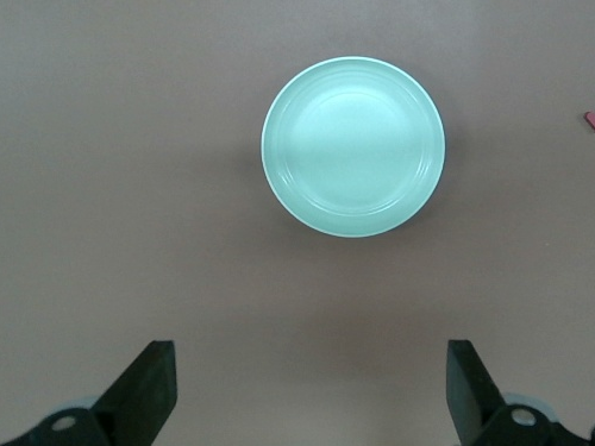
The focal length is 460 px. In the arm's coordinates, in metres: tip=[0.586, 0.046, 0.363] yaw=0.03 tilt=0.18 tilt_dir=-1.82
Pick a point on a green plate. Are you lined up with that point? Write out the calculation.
Green plate: pixel (352, 146)
Where the gripper would land: (348, 147)
Offset right in the picture ≈ 0.005 m
Offset up in the picture ≈ 0.001 m
Picture right, in the arm's axes = (cos(yaw), sin(yaw)) = (cos(0.03), sin(0.03)) = (1.000, 0.030)
Picture up, in the arm's axes = (-sin(yaw), cos(yaw)) = (-0.030, 1.000)
Move = offset right · picture right + offset up · picture up = 0.005 · (1.000, 0.030) + 0.001 · (-0.030, 1.000) = (0.005, 0.001) m
Target = tip + move = (0.586, 0.046) + (0.005, 0.001) = (0.591, 0.047) m
Distance to move = √(0.005² + 0.001²) = 0.005 m
Lined up (within 0.02 m)? 0.005 < 0.02, so yes
